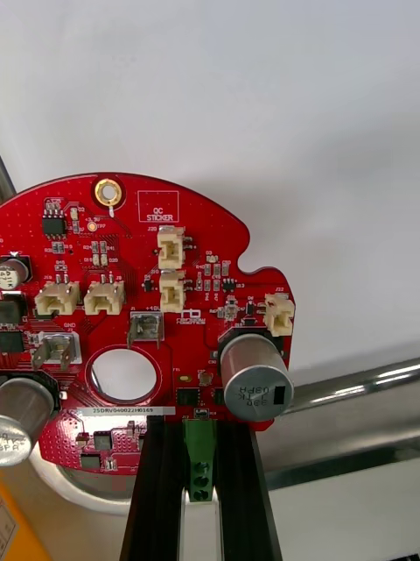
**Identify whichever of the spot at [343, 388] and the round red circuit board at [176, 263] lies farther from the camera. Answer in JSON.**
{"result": "spot at [343, 388]"}

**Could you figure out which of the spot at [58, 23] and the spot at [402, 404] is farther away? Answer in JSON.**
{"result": "spot at [402, 404]"}

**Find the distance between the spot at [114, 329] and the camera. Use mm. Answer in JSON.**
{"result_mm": 95}

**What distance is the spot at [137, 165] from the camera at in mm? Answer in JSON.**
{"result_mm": 125}

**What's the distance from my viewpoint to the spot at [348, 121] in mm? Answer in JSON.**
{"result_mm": 123}

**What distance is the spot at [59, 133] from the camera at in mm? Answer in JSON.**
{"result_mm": 121}

